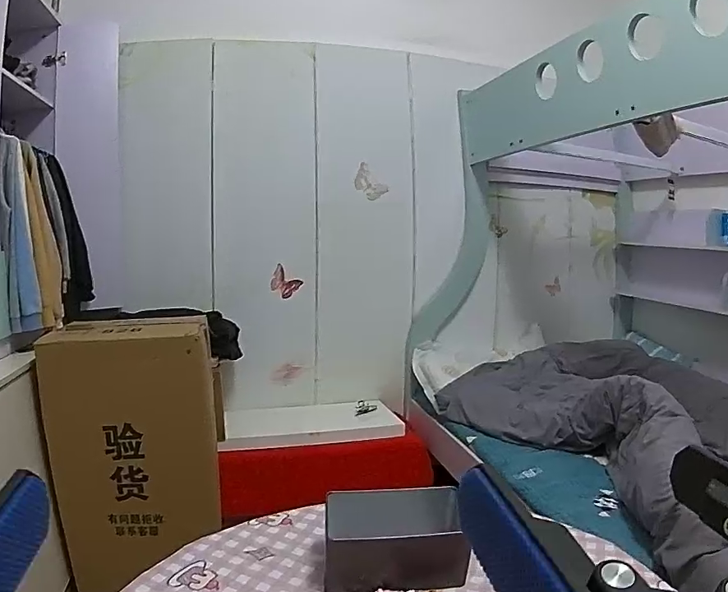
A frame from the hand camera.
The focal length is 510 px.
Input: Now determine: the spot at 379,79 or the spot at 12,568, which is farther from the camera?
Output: Looks like the spot at 379,79.
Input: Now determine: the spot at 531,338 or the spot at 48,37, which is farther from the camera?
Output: Looks like the spot at 531,338.
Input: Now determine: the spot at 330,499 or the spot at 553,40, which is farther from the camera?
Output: Looks like the spot at 553,40.
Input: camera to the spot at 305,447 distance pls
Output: Depth: 1.67 meters.
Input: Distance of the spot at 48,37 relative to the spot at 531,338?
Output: They're about 2.36 meters apart.
